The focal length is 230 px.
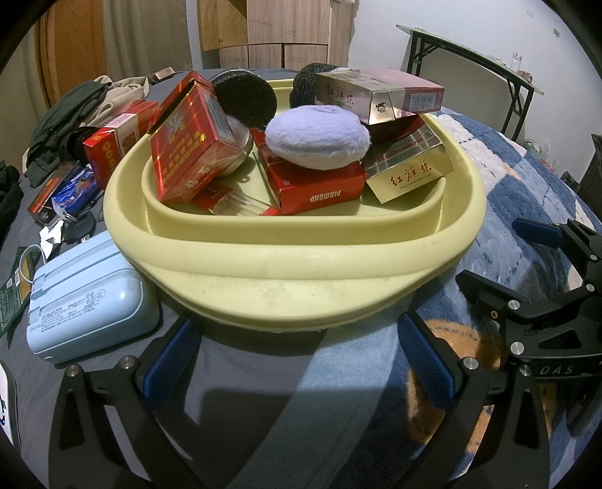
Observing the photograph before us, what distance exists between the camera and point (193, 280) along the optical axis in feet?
0.243

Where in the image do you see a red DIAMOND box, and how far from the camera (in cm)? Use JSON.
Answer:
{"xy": [320, 188], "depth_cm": 12.9}

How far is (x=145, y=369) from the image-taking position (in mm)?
62

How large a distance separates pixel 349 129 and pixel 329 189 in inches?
1.49

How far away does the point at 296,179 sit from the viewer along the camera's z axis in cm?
12.7

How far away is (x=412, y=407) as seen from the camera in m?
0.080

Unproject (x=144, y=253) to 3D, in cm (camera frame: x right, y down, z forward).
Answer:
(-6.1, 0.1, 7.9)

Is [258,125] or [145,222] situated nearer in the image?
[145,222]

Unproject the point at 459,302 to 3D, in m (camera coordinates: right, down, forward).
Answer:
(0.097, 0.031, 0.111)

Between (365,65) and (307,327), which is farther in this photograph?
(365,65)

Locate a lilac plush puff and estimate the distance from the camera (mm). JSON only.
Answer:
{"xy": [318, 135], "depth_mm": 104}

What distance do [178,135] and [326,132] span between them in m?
0.084

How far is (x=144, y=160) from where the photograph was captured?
0.454 feet

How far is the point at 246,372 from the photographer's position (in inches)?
3.69

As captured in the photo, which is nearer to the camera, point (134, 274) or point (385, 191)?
point (134, 274)

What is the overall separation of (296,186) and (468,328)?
0.421ft

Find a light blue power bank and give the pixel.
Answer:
(90,297)

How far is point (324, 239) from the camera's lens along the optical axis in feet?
0.326

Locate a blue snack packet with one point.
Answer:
[73, 192]

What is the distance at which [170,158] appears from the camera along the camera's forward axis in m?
0.114

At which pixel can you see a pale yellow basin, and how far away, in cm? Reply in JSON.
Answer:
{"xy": [294, 260], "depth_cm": 7.5}

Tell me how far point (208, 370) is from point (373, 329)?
8.2cm
